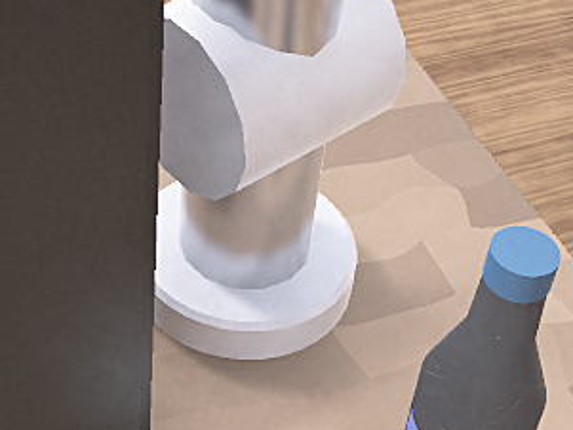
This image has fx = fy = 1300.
[request] Is the spot at 486,370 set back farther from the camera than the spot at 562,73?
[reply] Nope.
[request] Is the spot at 240,236 or is the bottle @ 473,419 the farther one from the camera?
[reply] The spot at 240,236.
[request] Say the depth of the spot at 360,198.
[reply] 0.923 m.
[request] Compute the depth of the spot at 273,145 in camera coordinates.
[reply] 0.687 m.
